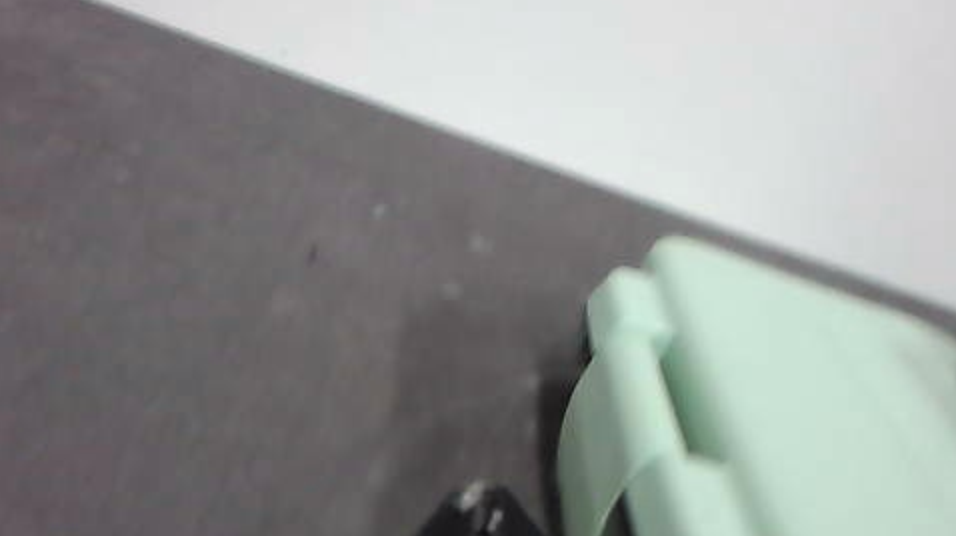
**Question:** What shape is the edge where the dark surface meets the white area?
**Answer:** A straight diagonal line

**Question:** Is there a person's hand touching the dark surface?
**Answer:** No, no hand is visible

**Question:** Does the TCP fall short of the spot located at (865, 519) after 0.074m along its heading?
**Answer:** yes

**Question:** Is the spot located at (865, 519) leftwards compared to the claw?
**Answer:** no

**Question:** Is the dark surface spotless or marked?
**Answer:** Marked with small specks

